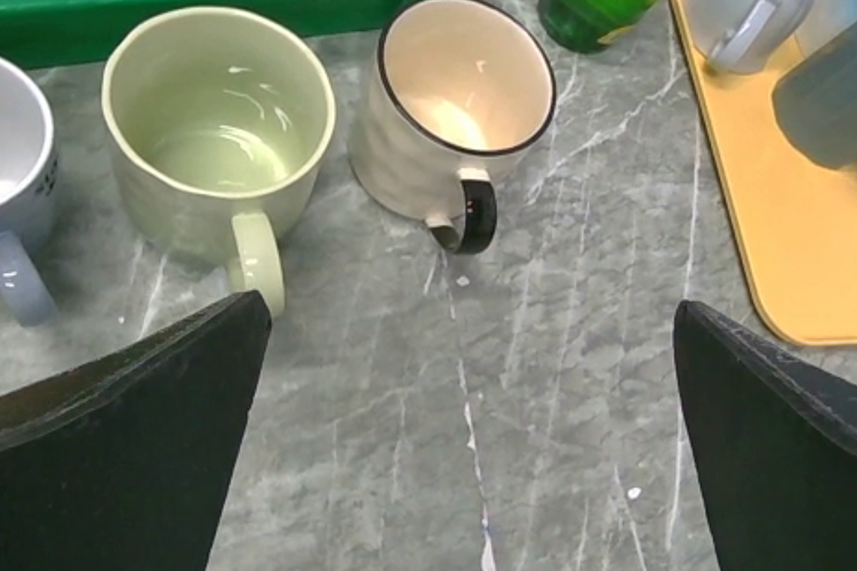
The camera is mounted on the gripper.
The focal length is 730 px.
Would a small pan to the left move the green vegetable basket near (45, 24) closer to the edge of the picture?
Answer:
no
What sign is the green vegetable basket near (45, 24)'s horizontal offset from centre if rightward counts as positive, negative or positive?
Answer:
negative
